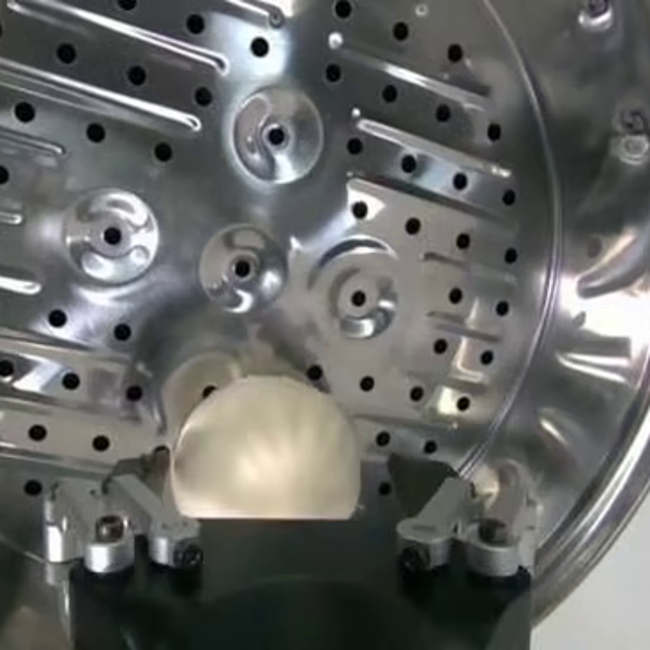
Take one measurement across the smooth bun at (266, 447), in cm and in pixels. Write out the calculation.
Physical span ≈ 7.7 cm
Endpoints: (173, 447), (361, 447)
Apparent span = 361 − 173 = 188 px
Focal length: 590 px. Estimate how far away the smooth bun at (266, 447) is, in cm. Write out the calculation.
Distance from the camera = focal length × physical span / apparent span = 590 × 7.7 / 188 = 24.2 cm
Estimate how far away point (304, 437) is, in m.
0.235
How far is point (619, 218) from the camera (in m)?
0.217
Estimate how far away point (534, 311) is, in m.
0.253
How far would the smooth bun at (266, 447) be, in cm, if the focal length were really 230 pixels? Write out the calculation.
Distance from the camera = focal length × physical span / apparent span = 230 × 7.7 / 188 = 9.4 cm
